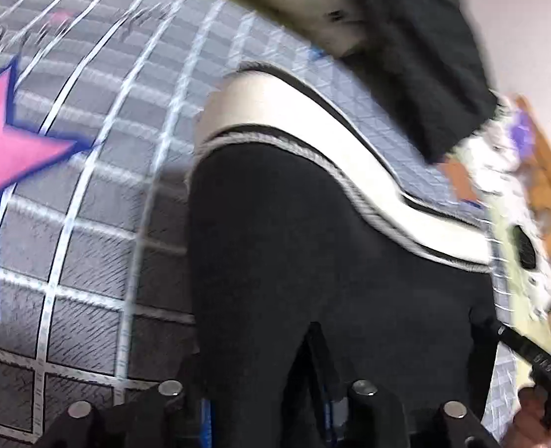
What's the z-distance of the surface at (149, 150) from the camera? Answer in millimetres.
It's about 179 mm away.
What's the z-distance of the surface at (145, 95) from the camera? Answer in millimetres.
It's about 196 mm away.
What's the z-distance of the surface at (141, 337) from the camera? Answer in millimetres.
It's about 129 mm away.
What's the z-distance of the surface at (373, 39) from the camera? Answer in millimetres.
It's about 408 mm away.
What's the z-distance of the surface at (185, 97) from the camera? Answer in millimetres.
It's about 218 mm away.
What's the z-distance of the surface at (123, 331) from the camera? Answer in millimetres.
It's about 126 mm away.
